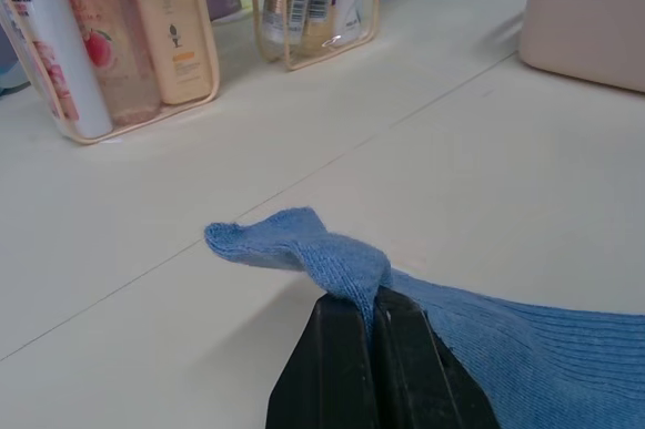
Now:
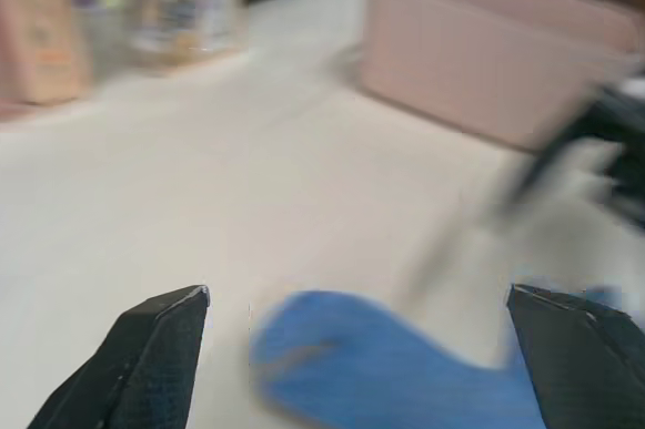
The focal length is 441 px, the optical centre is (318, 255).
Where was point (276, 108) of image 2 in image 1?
[417, 93]
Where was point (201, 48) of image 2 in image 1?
[335, 36]
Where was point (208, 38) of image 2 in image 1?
[341, 25]
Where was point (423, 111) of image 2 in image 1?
[607, 84]
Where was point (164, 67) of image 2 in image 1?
[296, 60]
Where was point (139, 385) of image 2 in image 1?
on the gripper
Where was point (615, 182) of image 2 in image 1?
out of view
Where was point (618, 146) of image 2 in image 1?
out of view
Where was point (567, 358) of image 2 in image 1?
on the gripper
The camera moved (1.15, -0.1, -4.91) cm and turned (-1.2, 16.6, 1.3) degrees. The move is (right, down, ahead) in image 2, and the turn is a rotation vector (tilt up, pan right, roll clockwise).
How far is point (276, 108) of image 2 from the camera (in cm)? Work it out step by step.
Same point in image 1: (417, 93)
Lens distortion: small
Without the rotation = (417, 93) rotated by (1.2, -16.6, -1.3) degrees = (284, 85)
Shift in y = 85 - 108 = -23 px
Pixels from centre = 85 - 255 = -170 px
Depth = (focal length * move down - pixels from centre * move ahead) / shift = (441 * (-0.1) - (-170) * (-4.91)) / (-23) = (-44.1 - 834.7) / (-23) = -878.8 / (-23) = 38.2 cm
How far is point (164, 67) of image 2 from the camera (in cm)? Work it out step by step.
Same point in image 1: (296, 60)
Lens distortion: small
Without the rotation = (296, 60) rotated by (1.2, -16.6, -1.3) degrees = (156, 39)
Shift in y = 39 - 67 = -28 px
Pixels from centre = 39 - 255 = -216 px
Depth = (focal length * move down - pixels from centre * move ahead) / shift = (441 * (-0.1) - (-216) * (-4.91)) / (-28) = (-44.1 - 1060.56) / (-28) = -1104.66 / (-28) = 39.5 cm
